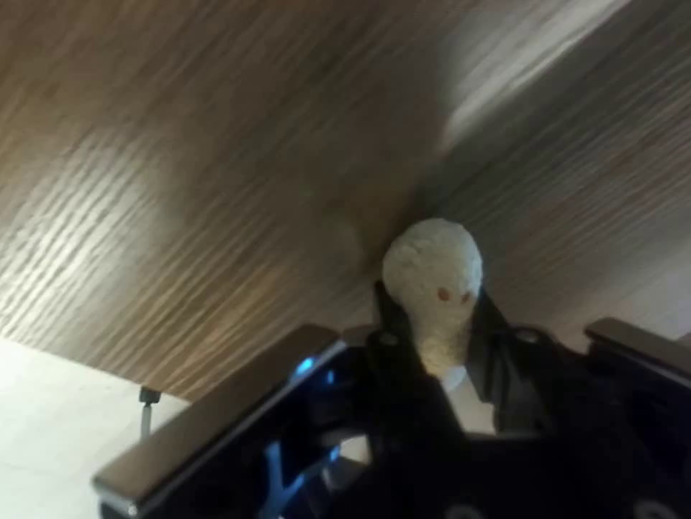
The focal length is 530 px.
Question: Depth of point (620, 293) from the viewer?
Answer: 20.1 cm

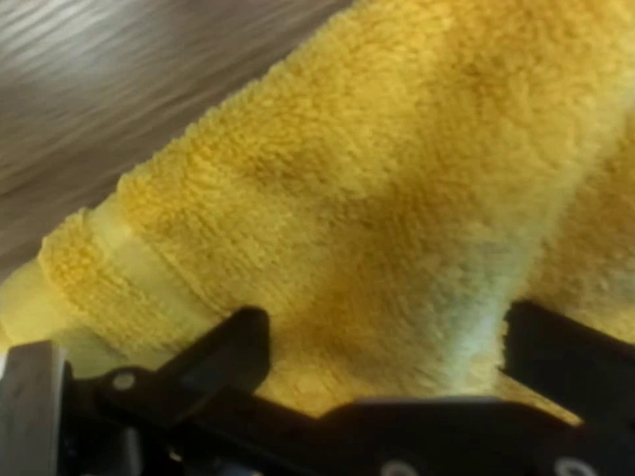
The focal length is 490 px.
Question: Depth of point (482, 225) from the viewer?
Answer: 12.4 cm

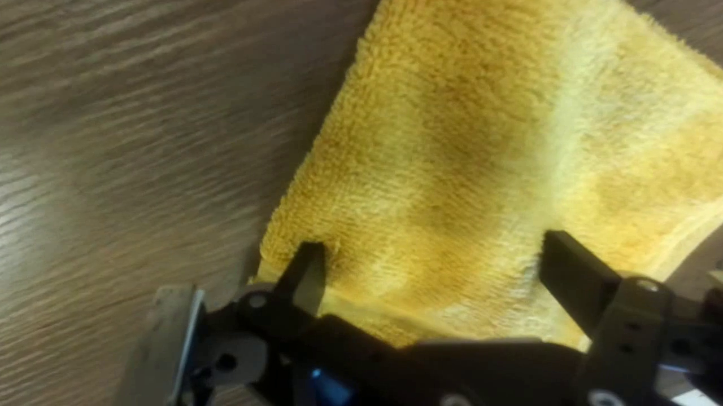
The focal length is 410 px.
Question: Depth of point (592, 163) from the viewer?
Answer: 15.4 cm

